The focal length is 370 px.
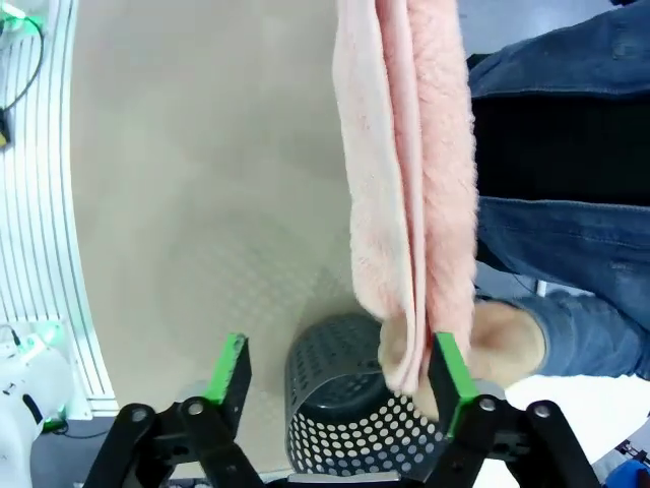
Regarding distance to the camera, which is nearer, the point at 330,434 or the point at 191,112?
the point at 191,112

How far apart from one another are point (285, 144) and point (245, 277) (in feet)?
0.675

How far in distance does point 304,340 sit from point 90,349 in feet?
1.547

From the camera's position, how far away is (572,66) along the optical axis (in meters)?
0.301

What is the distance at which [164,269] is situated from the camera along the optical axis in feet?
1.682

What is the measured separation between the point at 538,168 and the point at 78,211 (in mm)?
634

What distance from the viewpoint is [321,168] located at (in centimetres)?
54.0

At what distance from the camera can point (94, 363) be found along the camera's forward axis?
2.103ft

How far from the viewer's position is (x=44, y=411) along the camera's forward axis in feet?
1.596

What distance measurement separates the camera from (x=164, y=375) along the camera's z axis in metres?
0.541

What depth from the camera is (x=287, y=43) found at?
0.489m

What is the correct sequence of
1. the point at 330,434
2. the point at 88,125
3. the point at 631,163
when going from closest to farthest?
the point at 631,163
the point at 88,125
the point at 330,434

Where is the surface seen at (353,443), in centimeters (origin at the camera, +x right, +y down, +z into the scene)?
(4.6, 32.0, 55.3)

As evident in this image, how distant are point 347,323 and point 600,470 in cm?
246.5

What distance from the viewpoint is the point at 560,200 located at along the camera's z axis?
360 mm

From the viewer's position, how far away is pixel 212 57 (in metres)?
0.469

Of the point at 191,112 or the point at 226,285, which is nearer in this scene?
the point at 191,112

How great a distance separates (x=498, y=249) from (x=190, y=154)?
1.572 ft

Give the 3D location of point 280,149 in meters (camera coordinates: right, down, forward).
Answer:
(-0.067, -0.148, 0.520)

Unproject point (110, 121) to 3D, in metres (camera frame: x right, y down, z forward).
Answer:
(-0.318, -0.191, 0.451)

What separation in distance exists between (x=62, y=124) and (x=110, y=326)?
39.9 centimetres

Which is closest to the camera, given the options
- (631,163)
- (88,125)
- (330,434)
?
(631,163)

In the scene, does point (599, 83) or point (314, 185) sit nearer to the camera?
point (599, 83)
